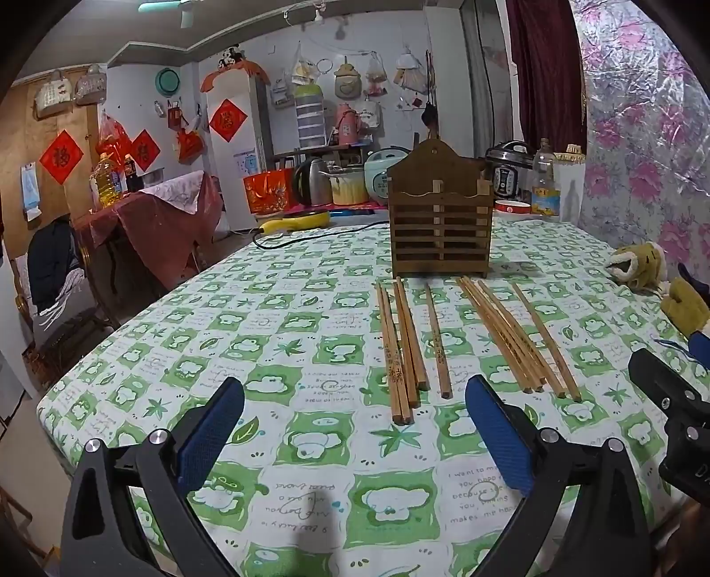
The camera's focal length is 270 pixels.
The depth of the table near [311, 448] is 15cm.
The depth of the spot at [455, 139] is 196cm.
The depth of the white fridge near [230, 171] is 225cm.
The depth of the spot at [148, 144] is 174cm.
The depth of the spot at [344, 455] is 14cm.
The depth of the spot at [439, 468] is 13cm.
